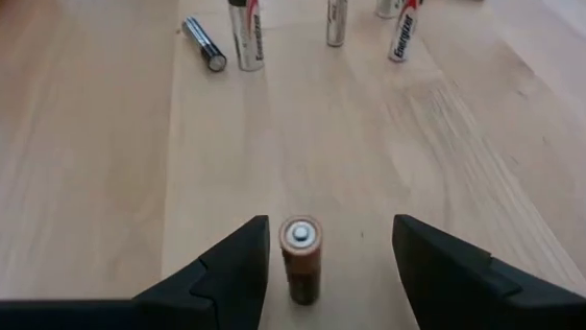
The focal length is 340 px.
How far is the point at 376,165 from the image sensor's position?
0.139 meters

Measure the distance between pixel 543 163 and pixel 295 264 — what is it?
0.122 metres

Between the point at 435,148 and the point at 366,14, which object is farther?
the point at 366,14

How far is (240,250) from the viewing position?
8.0 cm

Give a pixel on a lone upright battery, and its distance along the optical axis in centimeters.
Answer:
[302,258], 7.6 centimeters

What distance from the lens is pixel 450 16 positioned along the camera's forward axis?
8.23 inches

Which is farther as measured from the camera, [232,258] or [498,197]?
[498,197]

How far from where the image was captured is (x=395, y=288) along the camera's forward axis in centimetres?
10.9

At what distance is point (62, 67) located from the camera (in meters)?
0.185

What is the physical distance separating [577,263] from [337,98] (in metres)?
0.113

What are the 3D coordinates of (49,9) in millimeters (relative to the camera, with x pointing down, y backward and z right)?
(-101, -223, -159)

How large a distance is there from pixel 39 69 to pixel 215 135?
11.5cm

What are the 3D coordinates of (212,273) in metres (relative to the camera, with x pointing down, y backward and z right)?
(0.022, -0.068, -0.016)

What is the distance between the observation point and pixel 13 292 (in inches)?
4.38

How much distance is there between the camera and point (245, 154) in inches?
5.71

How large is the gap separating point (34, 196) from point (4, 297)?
0.129ft

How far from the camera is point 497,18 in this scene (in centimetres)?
20.6

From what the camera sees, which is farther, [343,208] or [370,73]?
[370,73]
